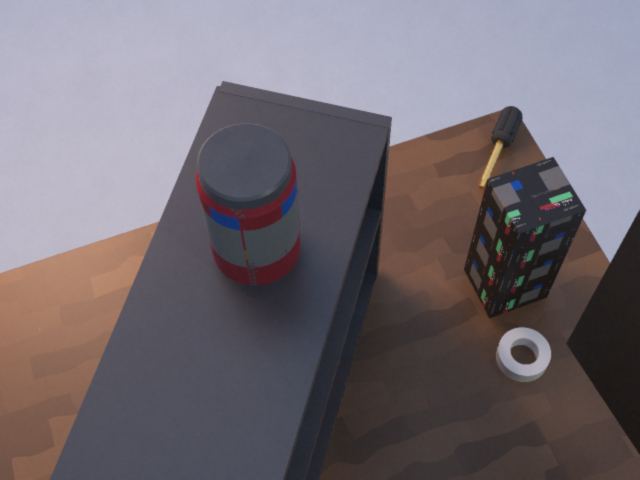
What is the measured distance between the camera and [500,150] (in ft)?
3.823

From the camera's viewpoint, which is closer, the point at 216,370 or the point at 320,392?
the point at 216,370

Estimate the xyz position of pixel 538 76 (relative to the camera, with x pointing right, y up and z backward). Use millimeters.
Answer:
(508, 380, -2146)

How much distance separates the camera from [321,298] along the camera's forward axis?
0.751m

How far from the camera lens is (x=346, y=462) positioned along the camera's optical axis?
98.6 cm

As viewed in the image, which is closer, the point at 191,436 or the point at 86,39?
the point at 191,436

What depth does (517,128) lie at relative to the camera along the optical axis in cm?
118.2

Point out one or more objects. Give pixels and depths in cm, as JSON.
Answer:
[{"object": "box", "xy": [522, 236], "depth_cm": 90.6}, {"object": "jar", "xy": [249, 203], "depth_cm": 64.8}]

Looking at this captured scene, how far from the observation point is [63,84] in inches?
84.77

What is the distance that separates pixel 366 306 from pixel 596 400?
10.80 inches

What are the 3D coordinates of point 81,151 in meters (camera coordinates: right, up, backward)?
(-0.532, 0.197, -2.058)

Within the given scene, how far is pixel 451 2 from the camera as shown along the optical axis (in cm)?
226.5

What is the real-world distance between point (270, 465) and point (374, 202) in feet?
1.143

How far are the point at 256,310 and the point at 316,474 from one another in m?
0.295

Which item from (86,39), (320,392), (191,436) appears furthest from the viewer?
(86,39)

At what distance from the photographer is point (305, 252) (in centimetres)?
77.2

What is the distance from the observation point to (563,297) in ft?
3.543

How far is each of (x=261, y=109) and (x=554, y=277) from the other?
401 mm
